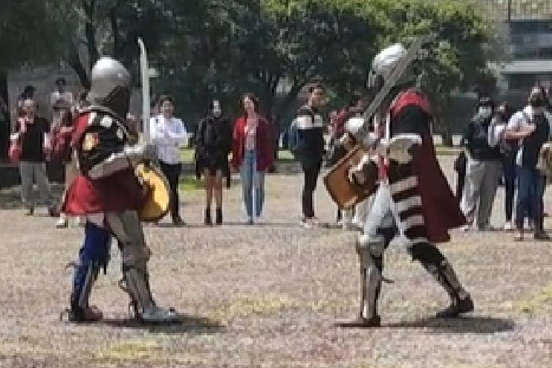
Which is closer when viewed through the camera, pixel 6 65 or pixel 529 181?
pixel 529 181

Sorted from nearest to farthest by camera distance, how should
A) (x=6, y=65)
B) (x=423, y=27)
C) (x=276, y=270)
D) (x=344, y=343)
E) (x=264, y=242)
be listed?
(x=344, y=343) → (x=423, y=27) → (x=276, y=270) → (x=264, y=242) → (x=6, y=65)

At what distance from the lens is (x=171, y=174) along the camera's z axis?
10.3 m

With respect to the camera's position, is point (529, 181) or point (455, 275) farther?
point (529, 181)

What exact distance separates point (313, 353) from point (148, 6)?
658cm

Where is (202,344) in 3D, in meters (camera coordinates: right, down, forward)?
(-0.32, 0.70, 5.86)

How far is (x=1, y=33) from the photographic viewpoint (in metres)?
13.0

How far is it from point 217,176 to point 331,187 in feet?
15.5

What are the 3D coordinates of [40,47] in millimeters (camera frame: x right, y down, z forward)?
(-2309, -1333, 13072)

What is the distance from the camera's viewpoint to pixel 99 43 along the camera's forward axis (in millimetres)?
12206

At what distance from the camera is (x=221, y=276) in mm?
8061

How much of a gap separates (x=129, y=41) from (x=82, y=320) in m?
4.06

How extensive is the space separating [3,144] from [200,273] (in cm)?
511

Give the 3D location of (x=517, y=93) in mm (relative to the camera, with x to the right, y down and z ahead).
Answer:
(1424, -535, 7901)

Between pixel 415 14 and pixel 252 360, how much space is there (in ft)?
7.06

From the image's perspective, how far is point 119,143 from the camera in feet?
19.7

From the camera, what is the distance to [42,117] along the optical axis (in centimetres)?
1102

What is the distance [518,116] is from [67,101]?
308cm

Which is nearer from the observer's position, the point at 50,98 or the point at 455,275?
the point at 455,275

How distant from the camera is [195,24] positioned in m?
11.0

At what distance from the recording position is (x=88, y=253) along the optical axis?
250 inches

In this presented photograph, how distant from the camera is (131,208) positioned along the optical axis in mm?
6159

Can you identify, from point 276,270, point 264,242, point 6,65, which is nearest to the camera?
point 276,270
